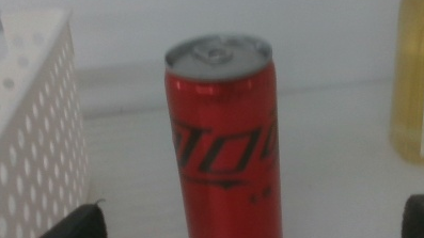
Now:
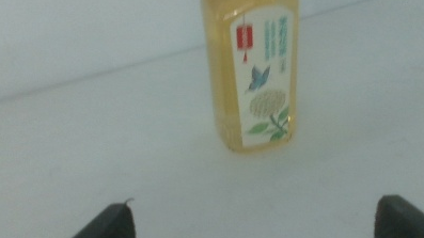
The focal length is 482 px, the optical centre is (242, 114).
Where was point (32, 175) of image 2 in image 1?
hidden
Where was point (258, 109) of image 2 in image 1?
out of view
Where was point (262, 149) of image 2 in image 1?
out of view
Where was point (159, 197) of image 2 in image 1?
[335, 187]
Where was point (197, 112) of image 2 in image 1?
[369, 129]
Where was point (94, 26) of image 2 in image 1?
[282, 49]
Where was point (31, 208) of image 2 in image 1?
hidden
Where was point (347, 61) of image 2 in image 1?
out of view
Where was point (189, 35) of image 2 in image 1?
[362, 70]
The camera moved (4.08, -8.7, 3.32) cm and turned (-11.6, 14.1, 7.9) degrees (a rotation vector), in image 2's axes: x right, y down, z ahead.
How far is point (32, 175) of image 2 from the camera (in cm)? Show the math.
In image 1: hidden, so can't triangulate
Depth ≈ 38.2 cm
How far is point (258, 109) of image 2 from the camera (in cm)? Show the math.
In image 1: out of view, so can't triangulate
Depth ≈ 35.6 cm
